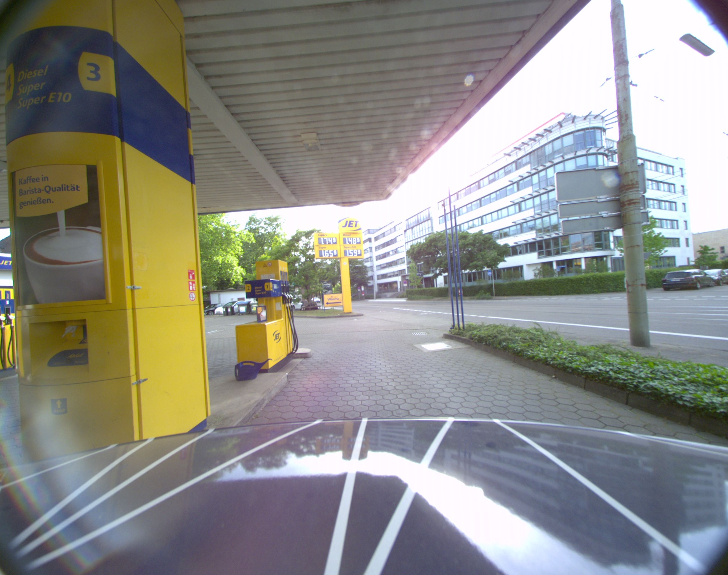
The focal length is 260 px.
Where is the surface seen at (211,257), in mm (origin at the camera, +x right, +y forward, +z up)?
(-20864, 34648, 4449)

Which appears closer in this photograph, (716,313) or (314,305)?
(716,313)

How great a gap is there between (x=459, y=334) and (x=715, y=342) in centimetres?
629

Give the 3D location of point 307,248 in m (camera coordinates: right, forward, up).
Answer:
(-6.61, 29.39, 4.76)

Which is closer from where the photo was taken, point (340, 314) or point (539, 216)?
point (340, 314)

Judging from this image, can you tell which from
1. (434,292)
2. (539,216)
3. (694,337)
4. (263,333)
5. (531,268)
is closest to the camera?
(263,333)

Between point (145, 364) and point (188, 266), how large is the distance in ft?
3.30

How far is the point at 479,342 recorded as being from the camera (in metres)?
6.49

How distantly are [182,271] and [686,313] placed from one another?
17926mm

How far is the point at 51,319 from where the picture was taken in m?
1.74

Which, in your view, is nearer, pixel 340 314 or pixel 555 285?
pixel 340 314

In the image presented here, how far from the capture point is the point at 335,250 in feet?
67.7

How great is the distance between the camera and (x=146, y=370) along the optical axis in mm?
2103

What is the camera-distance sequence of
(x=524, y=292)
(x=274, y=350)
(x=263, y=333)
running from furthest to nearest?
(x=524, y=292) → (x=274, y=350) → (x=263, y=333)

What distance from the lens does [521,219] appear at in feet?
122

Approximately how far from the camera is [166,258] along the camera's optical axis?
2.40 meters

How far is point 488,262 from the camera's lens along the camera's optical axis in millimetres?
28763

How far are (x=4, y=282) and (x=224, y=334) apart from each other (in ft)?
43.8

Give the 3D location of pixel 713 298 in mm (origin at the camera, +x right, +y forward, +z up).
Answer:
(20990, 15431, -485)

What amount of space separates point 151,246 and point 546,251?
46164mm

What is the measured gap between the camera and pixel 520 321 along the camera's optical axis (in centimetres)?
1241

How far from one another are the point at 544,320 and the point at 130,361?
14.5 meters

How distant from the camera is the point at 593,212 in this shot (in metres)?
6.20
